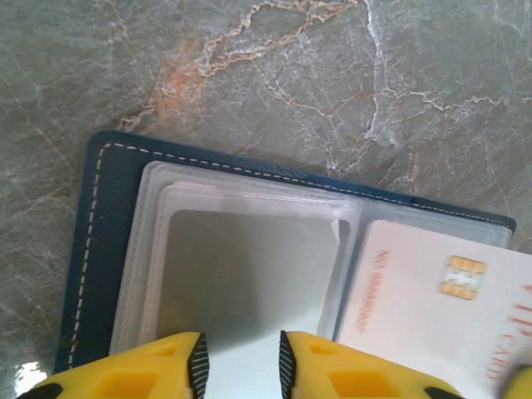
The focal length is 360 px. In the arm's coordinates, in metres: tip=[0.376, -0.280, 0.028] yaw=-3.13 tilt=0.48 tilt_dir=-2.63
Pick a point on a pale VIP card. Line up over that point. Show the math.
Pale VIP card: pixel (439, 303)
Going straight down, the gripper lands at: (228, 331)
Offset right in the image ≈ 0.056 m
Offset up in the image ≈ 0.007 m
Image right, in the arm's axes = (cos(yaw), sin(yaw)) = (cos(-3.13), sin(-3.13)) = (-1.000, -0.012)
Image up, in the arm's axes = (-sin(yaw), cos(yaw)) = (0.012, -1.000)
Move = offset right × image right + offset up × image up = 0.056 × (-1.000, -0.012) + 0.007 × (0.012, -1.000) = (-0.056, -0.008) m
New position = tip + move = (0.376, -0.280) + (-0.056, -0.008) = (0.320, -0.288) m
Distance to move = √((-0.056)² + (-0.008)²) = 0.057 m
Already lined up (within 0.02 m)? 0.057 ≥ 0.02, so no
